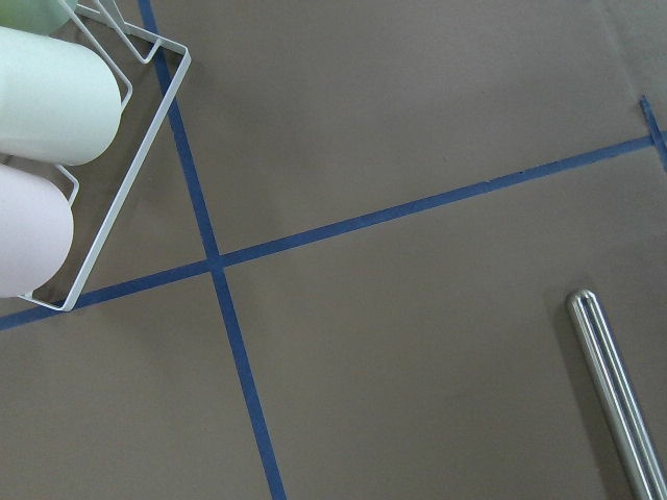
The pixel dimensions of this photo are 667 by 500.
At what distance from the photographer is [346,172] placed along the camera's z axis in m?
0.398

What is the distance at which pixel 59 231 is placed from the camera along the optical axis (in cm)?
27.5

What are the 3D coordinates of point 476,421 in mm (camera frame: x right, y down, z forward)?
(111, 131, 376)

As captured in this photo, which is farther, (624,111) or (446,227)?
(624,111)

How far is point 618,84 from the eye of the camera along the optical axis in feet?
1.427

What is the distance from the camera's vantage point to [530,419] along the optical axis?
38.0 centimetres

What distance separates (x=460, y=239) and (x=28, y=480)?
1.205 feet

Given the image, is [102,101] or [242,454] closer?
[102,101]

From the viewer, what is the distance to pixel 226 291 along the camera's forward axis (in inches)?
14.73

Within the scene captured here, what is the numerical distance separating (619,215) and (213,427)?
0.375m

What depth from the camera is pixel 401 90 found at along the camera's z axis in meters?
0.414

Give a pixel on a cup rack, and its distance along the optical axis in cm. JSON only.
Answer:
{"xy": [116, 199], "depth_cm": 36.9}

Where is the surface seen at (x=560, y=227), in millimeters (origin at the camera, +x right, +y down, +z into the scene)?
(190, -21, 408)

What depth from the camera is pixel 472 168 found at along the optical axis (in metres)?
0.409

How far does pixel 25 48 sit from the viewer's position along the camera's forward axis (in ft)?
0.814

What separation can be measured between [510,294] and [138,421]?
0.992 feet

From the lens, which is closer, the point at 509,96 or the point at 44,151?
the point at 44,151

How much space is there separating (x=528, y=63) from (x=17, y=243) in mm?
416
